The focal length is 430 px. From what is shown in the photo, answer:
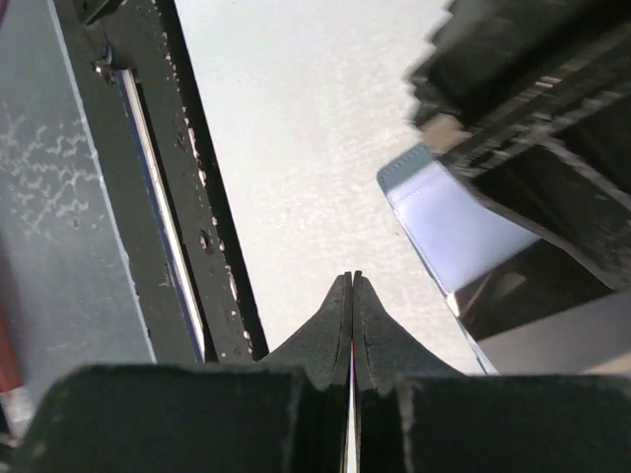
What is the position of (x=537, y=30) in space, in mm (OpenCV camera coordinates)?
(39, -37, 71)

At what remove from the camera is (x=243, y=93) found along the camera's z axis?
259 millimetres

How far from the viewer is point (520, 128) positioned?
3.32 inches

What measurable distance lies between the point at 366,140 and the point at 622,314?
0.441 ft

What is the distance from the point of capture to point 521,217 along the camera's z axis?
112mm

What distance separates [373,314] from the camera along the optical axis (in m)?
0.104

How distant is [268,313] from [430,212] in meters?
0.134

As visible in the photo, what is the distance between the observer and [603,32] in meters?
0.067

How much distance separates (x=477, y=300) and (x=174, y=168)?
22.6 centimetres

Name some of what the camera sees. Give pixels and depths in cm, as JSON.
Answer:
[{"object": "black frame rail", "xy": [162, 197], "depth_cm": 32.5}, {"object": "dark card", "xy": [526, 286], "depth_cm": 16.6}]

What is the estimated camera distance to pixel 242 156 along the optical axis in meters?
0.269

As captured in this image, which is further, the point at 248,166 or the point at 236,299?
the point at 236,299

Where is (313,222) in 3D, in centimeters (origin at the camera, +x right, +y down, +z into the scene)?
(-0.1, -0.8, 24.4)

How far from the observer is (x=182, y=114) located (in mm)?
293

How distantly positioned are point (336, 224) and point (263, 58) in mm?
103

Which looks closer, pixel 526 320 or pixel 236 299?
pixel 526 320

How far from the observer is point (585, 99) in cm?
7.5

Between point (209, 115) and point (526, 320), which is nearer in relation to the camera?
point (526, 320)
